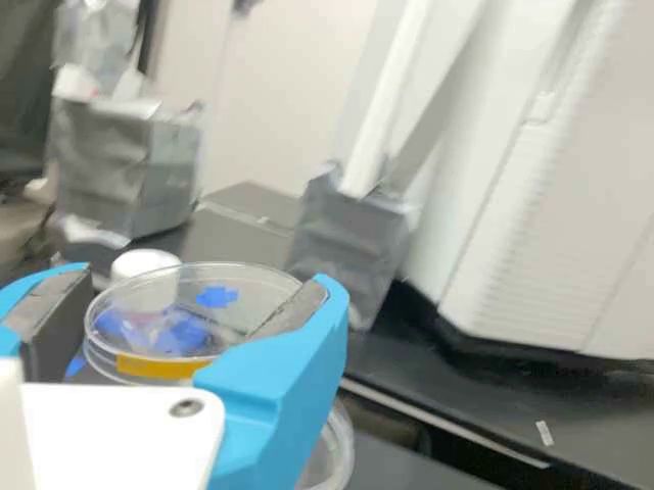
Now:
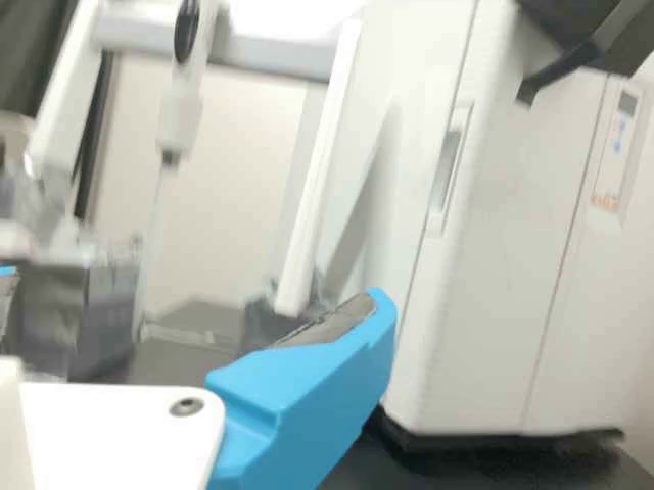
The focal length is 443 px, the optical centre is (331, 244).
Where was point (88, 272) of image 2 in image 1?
[150, 127]
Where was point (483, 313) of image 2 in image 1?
[573, 221]
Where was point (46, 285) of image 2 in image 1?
[108, 135]
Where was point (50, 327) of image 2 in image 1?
[112, 179]
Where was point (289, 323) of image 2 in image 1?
[353, 205]
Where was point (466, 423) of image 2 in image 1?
[526, 332]
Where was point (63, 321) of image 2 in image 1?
[125, 175]
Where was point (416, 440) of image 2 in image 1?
[467, 342]
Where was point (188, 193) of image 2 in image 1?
[248, 70]
